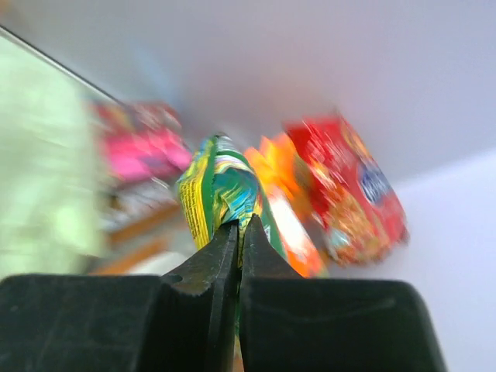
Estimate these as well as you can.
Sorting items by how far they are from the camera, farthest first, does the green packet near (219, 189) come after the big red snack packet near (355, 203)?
yes
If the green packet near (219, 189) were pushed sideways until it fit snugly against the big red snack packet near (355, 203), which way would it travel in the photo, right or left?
right
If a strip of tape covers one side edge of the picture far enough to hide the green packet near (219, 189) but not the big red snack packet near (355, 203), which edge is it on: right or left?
left
